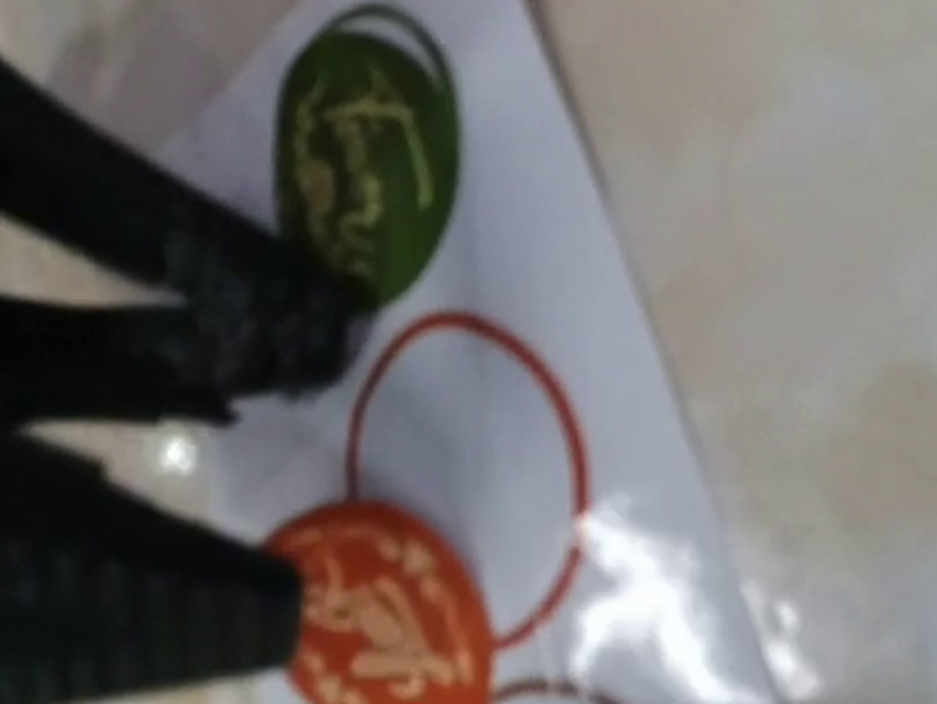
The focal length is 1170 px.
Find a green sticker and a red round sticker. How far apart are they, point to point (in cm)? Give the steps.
Green sticker: at (369, 99), depth ~ 12.2 cm
Red round sticker: at (394, 659), depth ~ 11.0 cm
Gap across the image ~ 5.6 cm
Depth gap = 12.2 - 11.0 = 1.2 cm
Total distance = sqrt(gap across the image**2 + depth gap**2) = sqrt(5.6**2 + 1.2**2) = 5.7 cm
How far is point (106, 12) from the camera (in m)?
0.167
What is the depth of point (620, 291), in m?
0.098
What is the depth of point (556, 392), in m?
0.102
